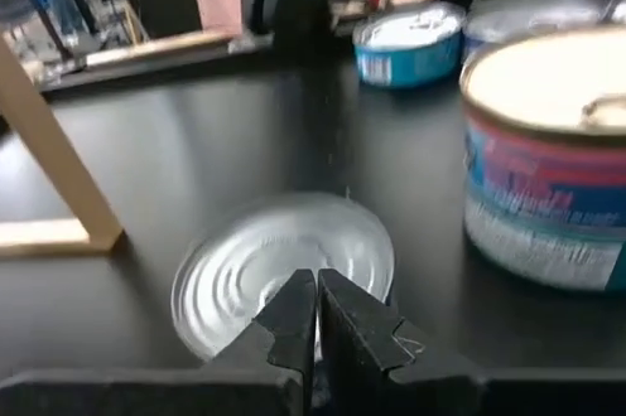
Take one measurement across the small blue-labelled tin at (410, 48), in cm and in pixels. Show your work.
Physical size ≈ 7.7 cm
Endpoints: (357, 61), (460, 36)
Size in pixels = √((460 − 357)² + (61 − 36)²) = 106 px
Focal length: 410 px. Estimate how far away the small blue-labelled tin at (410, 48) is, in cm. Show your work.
Distance = focal length × physical size ÷ size in pixels = 410 × 7.7 ÷ 106 = 29.8 cm
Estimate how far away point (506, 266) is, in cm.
16.9
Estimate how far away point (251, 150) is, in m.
0.299
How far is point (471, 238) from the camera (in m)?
0.187
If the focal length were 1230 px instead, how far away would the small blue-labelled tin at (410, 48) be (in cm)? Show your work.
Distance = focal length × physical size ÷ size in pixels = 1230 × 7.7 ÷ 106 = 89.3 cm
